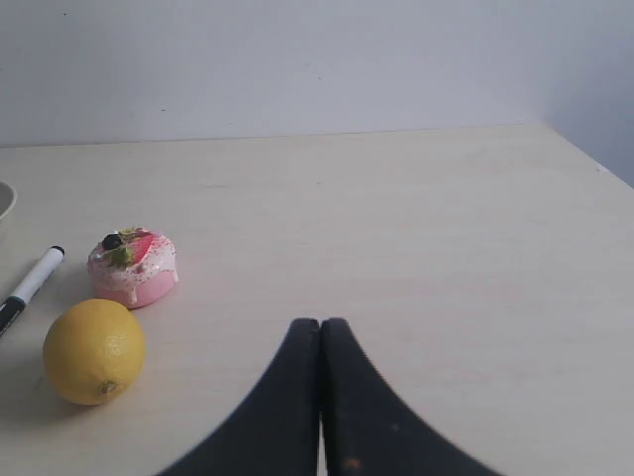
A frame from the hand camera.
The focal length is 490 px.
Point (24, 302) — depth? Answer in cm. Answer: 37.4 centimeters
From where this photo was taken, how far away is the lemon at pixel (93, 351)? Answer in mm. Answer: 280 millimeters
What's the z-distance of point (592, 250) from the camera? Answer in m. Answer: 0.439 meters
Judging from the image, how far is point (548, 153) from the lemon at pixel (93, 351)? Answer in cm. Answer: 55.7 centimeters
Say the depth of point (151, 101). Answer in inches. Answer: 25.4 inches
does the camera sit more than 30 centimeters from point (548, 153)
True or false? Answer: true
